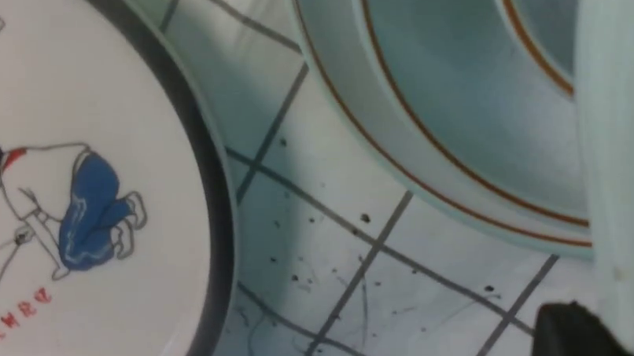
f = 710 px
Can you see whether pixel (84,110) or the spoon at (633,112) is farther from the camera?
Pixel (84,110)
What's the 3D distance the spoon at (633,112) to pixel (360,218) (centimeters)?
~14.2 centimeters
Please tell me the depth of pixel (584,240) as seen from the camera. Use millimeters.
~193 millimeters
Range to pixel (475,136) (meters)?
~0.171 meters
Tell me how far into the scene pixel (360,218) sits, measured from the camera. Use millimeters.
~225 millimeters
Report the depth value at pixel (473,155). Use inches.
~6.6 inches
